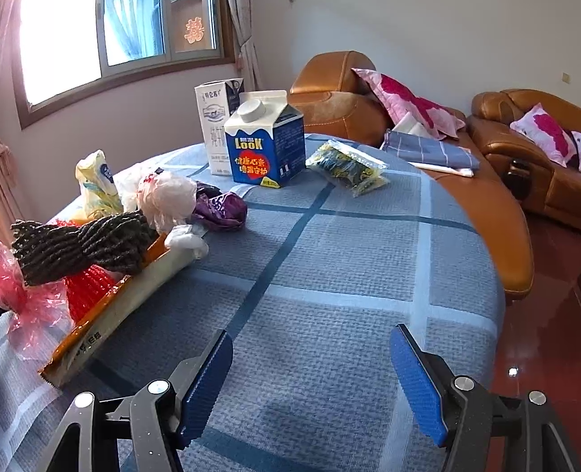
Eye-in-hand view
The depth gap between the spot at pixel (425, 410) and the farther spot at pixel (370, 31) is 1.785 m.
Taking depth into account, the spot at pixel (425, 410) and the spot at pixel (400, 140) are 1.094 m apart.
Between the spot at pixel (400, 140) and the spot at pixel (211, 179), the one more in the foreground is the spot at pixel (211, 179).
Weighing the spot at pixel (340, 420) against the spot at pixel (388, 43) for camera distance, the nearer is the spot at pixel (340, 420).
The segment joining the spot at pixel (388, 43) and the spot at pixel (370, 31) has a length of 0.193 m.
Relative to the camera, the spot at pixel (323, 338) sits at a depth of 0.144 m.
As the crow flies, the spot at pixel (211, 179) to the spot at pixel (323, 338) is 0.293 m.
